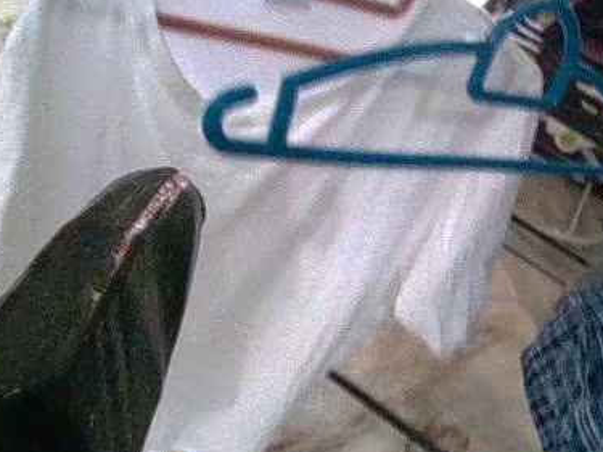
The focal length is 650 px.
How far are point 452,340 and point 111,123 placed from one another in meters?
0.352

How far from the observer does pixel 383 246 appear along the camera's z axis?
0.560 metres

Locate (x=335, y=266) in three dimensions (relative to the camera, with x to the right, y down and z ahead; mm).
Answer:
(29, 34, 569)

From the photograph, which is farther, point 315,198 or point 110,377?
point 315,198

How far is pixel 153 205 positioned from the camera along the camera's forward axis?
0.288 feet

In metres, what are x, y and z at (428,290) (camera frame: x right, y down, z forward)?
(0.111, 0.056, 0.575)

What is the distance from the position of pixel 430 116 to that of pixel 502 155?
0.071 metres

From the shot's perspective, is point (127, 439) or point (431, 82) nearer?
point (127, 439)

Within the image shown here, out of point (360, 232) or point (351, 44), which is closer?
point (351, 44)

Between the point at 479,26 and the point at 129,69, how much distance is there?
24.2 centimetres

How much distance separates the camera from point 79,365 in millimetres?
65

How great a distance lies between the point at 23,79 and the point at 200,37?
0.106 meters

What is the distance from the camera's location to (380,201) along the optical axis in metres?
0.538

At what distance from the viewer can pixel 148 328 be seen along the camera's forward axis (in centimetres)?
8.3

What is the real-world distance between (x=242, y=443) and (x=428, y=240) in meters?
0.265

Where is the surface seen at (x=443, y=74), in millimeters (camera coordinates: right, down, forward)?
(103, -111, 471)

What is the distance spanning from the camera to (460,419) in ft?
3.718

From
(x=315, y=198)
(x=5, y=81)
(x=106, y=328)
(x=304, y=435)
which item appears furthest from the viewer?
(x=304, y=435)

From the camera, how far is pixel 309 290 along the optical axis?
580 millimetres

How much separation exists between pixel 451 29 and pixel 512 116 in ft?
0.295

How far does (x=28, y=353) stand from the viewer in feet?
0.210

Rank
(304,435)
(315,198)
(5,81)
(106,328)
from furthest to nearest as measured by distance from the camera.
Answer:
(304,435) > (315,198) > (5,81) > (106,328)

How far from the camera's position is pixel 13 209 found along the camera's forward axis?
0.427 meters
